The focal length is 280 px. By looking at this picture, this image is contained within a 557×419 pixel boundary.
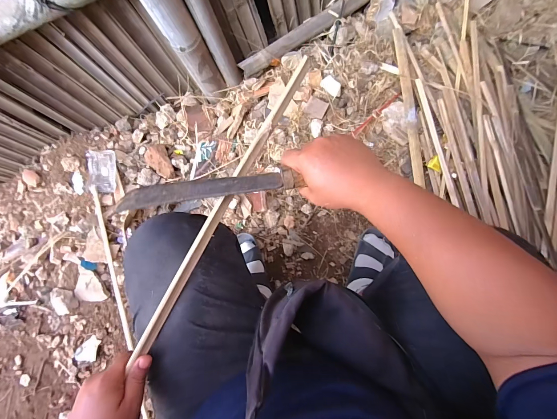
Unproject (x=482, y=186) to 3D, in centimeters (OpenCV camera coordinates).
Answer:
(48.7, -5.4, 67.3)

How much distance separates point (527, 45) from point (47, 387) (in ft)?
5.296

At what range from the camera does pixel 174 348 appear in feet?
1.256

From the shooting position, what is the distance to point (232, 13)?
707 mm

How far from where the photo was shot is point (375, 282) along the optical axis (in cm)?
60.2

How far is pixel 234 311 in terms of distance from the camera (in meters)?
0.412

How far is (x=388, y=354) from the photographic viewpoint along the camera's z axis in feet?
1.118

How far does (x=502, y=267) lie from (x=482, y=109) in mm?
621

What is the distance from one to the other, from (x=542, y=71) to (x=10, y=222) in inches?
61.57

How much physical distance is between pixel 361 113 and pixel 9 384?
4.239 ft

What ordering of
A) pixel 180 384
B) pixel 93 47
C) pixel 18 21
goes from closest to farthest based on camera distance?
1. pixel 180 384
2. pixel 18 21
3. pixel 93 47

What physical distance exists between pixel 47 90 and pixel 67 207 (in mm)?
318

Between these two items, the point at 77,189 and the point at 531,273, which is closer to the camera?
the point at 531,273

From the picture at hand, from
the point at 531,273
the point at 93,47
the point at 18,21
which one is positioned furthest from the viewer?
the point at 93,47

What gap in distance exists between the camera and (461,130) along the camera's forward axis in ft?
2.307

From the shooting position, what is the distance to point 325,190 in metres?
0.338

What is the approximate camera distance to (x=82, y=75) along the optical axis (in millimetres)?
707

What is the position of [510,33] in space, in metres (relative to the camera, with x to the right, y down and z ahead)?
(0.645, -0.488, 0.782)

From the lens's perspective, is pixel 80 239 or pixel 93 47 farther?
pixel 80 239

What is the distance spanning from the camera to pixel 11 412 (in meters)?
0.795

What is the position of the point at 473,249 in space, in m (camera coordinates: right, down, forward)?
(0.184, 0.038, 0.266)

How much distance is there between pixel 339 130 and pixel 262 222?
1.127ft

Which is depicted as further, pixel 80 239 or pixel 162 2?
pixel 80 239
